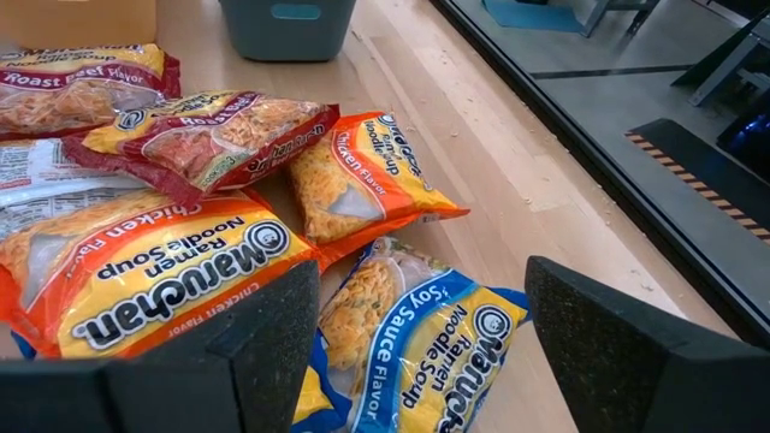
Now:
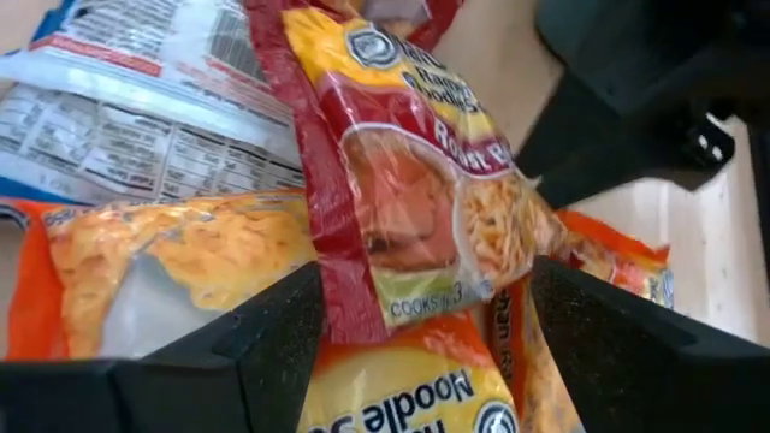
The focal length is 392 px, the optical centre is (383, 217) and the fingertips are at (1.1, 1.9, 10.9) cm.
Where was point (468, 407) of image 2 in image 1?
[239, 229]
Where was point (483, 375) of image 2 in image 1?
[253, 215]
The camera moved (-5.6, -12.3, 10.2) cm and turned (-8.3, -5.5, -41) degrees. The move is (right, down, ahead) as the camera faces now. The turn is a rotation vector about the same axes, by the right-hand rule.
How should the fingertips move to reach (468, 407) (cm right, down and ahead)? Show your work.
Same point in image 1: (239, 229)
Lens distortion: small
With the camera's turn undone = (239, 229) rotated by (8.3, 5.5, 41) degrees = (321, 93)
Disparity in y = 93 - 407 = -314 px
Pixels from centre = 93 - 217 = -124 px
Depth = (focal length * move down - pixels from centre * move ahead) / disparity = (392 * (-12.3) - (-124) * 10.2) / (-314) = (-4821.6 - (-1264.8)) / (-314) = -3556.8 / (-314) = 11.3 cm
Right of the camera = (x - centre x) * depth / focal length = (468 - 383) * 11.3 / 392 = 2.5 cm
Down from the camera = (y - centre y) * depth / focal length = (407 - 217) * 11.3 / 392 = 5.5 cm
From the fingertips = (right, down, depth) - fingertips = (2.5, 5.5, 11.3) - (1.1, 1.9, 10.9) = (1.4, 3.6, 0.4) cm
Between the fingers? no
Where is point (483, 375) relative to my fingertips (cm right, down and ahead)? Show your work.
Same point in image 1: (253, 215)
Lens distortion: small
With the camera's turn undone = (253, 215) rotated by (8.3, 5.5, 41) degrees = (340, 91)
Disparity in y = 91 - 375 = -284 px
Pixels from centre = 91 - 217 = -126 px
Depth = (focal length * move down - pixels from centre * move ahead) / disparity = (392 * (-12.3) - (-126) * 10.2) / (-284) = (-4821.6 - (-1285.2)) / (-284) = -3536.4 / (-284) = 12.5 cm
Right of the camera = (x - centre x) * depth / focal length = (483 - 383) * 12.5 / 392 = 3.2 cm
Down from the camera = (y - centre y) * depth / focal length = (375 - 217) * 12.5 / 392 = 5.0 cm
From the fingertips = (right, down, depth) - fingertips = (3.2, 5.0, 12.5) - (1.1, 1.9, 10.9) = (2.1, 3.1, 1.6) cm
Between the fingers? no
